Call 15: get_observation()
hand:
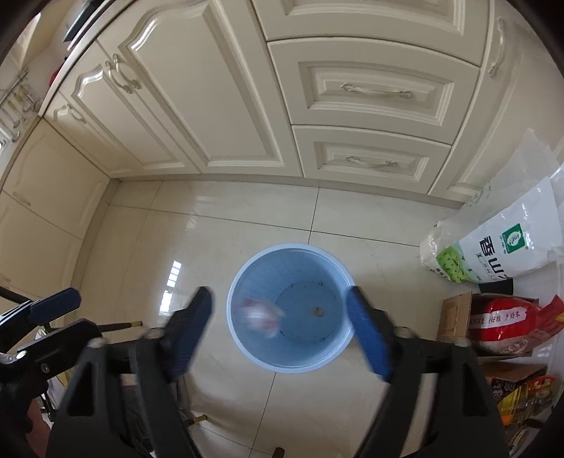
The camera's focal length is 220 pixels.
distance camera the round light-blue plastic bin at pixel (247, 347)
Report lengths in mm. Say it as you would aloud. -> Three hundred seventy millimetres.
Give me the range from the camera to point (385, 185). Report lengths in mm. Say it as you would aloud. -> Six hundred two millimetres.
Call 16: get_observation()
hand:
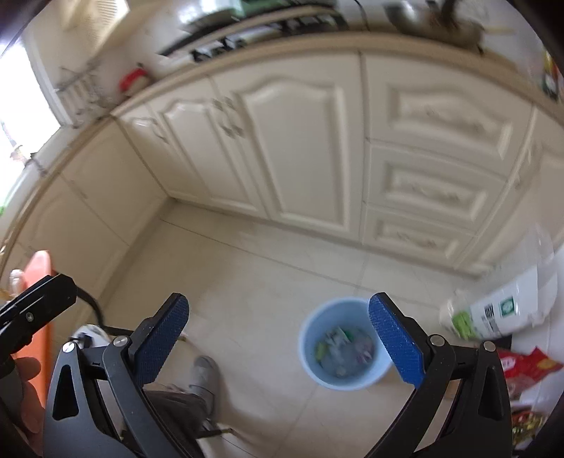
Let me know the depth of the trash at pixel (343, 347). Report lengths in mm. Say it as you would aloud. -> Six hundred forty-three millimetres.
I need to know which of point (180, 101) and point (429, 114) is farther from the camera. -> Point (180, 101).
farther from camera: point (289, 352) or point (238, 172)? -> Point (238, 172).
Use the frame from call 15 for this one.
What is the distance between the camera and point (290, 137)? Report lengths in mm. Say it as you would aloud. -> Five hundred forty-two millimetres.
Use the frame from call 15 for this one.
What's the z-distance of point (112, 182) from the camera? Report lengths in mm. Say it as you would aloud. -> One thousand fifty-eight millimetres.
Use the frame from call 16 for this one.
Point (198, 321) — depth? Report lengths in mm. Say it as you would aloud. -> Eight hundred forty-seven millimetres.
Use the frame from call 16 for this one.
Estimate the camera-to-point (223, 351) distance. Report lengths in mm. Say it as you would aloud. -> Seven hundred fifty millimetres.
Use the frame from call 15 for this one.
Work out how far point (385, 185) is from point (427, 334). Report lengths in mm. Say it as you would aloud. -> Four hundred eighty-three millimetres.
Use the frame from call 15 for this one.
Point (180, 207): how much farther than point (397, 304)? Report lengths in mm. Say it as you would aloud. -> Three hundred eighteen millimetres.
